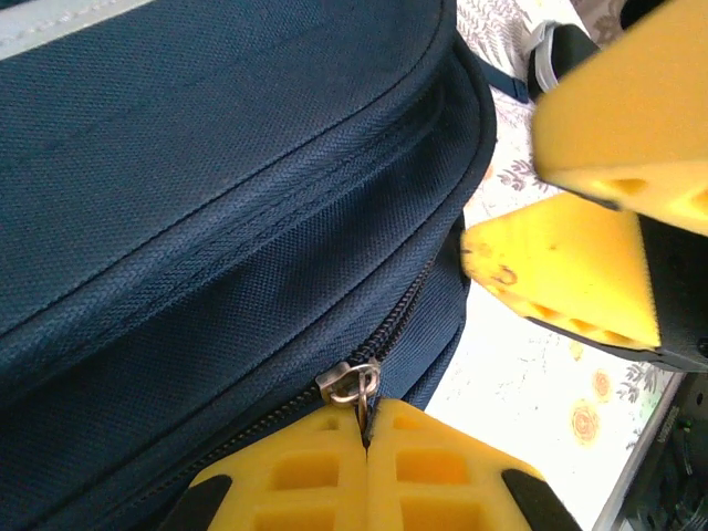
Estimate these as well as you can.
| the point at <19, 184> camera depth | 7.0 cm |
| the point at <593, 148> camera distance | 6.4 cm |
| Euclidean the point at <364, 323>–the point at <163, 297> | 4.0 cm |
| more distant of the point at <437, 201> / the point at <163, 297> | The point at <437, 201> |
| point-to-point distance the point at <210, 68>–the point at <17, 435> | 7.4 cm |
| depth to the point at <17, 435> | 7.0 cm |
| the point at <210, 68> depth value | 8.6 cm |
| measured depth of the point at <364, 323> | 9.2 cm |
